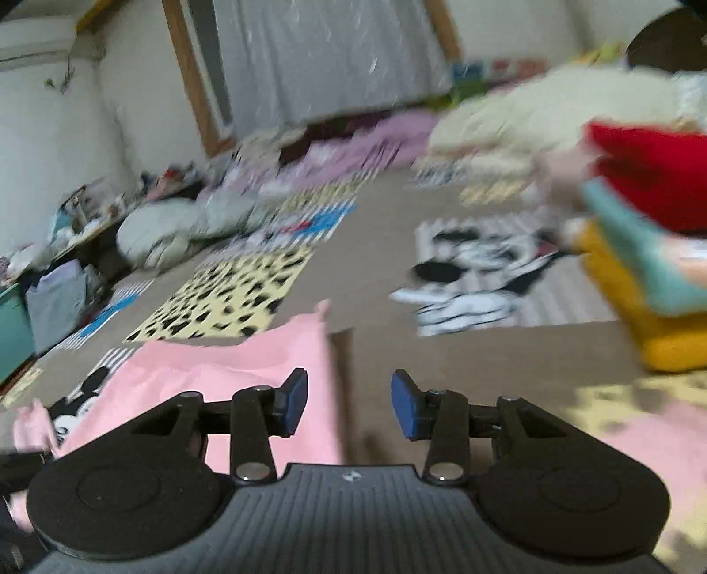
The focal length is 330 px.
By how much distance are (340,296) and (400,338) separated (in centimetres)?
11.9

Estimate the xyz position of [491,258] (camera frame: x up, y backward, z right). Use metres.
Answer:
(0.046, -0.364, 0.169)

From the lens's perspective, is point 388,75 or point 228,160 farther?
point 228,160

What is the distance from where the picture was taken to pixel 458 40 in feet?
3.88

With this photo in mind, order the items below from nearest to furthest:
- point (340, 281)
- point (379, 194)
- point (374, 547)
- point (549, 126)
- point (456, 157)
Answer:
point (374, 547), point (340, 281), point (549, 126), point (379, 194), point (456, 157)

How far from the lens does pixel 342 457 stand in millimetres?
197

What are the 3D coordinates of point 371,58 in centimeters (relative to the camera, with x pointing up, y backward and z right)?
(115.6, -128.3, 11.2)

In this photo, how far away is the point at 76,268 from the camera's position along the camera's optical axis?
69.4cm

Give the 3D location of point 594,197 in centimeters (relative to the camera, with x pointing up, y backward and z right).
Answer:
(8.7, -21.9, 21.7)

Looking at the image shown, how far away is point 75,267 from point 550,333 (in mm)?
1058

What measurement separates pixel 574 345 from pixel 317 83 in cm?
165.7

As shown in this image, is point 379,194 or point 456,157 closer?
point 379,194

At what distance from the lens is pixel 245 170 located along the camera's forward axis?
1377mm

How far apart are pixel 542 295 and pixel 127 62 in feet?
8.82

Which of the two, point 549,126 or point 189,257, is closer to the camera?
point 549,126

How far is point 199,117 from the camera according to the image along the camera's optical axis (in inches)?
65.53

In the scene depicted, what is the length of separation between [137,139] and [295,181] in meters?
1.55

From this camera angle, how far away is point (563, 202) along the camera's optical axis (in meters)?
0.29

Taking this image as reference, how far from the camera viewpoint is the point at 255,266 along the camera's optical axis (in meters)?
0.57

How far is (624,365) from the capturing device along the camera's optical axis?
175mm

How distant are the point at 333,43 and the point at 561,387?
5.642 feet

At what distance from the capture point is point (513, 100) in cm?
68.3

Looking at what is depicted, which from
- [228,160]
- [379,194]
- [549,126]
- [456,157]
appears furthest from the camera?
[228,160]
